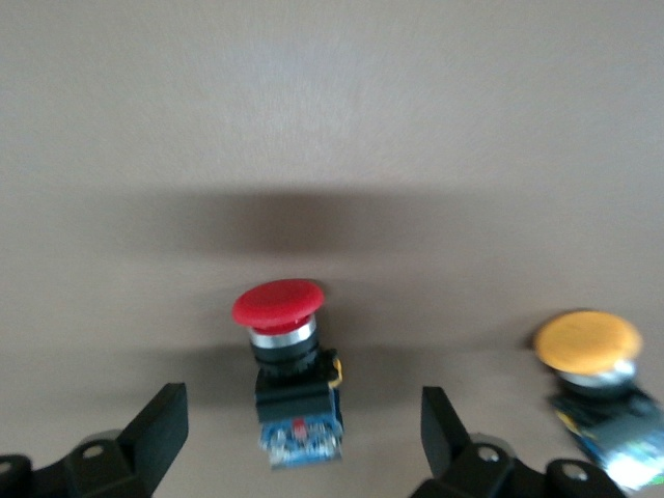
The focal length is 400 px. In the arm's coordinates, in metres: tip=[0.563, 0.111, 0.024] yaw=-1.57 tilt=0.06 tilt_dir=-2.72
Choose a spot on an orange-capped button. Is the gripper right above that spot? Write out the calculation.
Orange-capped button: pixel (590, 358)
Where the gripper would land: (308, 389)
Offset right in the picture: about 0.121 m
Offset up in the picture: about 0.011 m
Picture right, in the arm's axes = (cos(yaw), sin(yaw)) = (cos(-1.57), sin(-1.57)) = (0.001, -1.000)
Picture up, in the arm's axes = (-sin(yaw), cos(yaw)) = (1.000, 0.001)
Move = offset right * picture right + offset up * picture up = 0.121 * (0.001, -1.000) + 0.011 * (1.000, 0.001) = (0.011, -0.121) m
Target = tip + move = (0.563, 0.111) + (0.011, -0.121) = (0.574, -0.010) m
Length of the move = sqrt(0.011^2 + (-0.121)^2) = 0.121 m
Lined up (within 0.02 m)? 0.121 >= 0.02, so no
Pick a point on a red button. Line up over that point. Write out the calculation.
Red button: pixel (277, 348)
Where the gripper would land: (308, 389)
Offset right in the picture: about -0.012 m
Offset up in the picture: about 0.019 m
Picture right, in the arm's axes = (cos(yaw), sin(yaw)) = (cos(-1.57), sin(-1.57)) = (0.001, -1.000)
Picture up, in the arm's axes = (-sin(yaw), cos(yaw)) = (1.000, 0.001)
Move = offset right * picture right + offset up * picture up = -0.012 * (0.001, -1.000) + 0.019 * (1.000, 0.001) = (0.019, 0.012) m
Target = tip + move = (0.563, 0.111) + (0.019, 0.012) = (0.582, 0.123) m
Length of the move = sqrt(0.019^2 + 0.012^2) = 0.022 m
Lined up before the move (within 0.02 m)? 0.022 >= 0.02, so no
